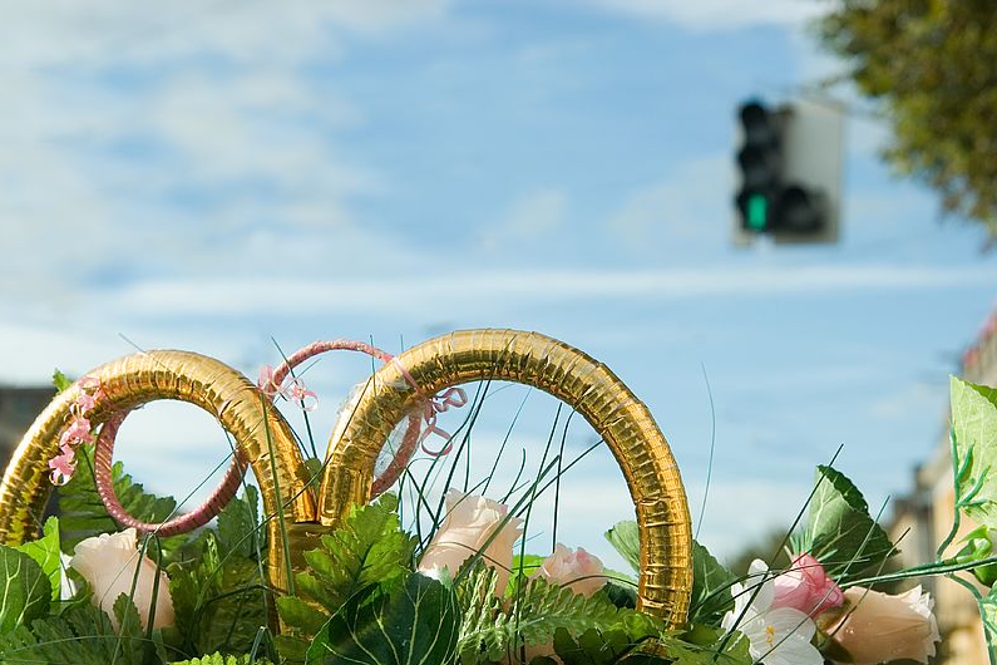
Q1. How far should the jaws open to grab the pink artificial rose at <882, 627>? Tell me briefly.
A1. About 0.046 m across.

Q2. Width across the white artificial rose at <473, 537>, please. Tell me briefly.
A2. It's about 0.061 m across.

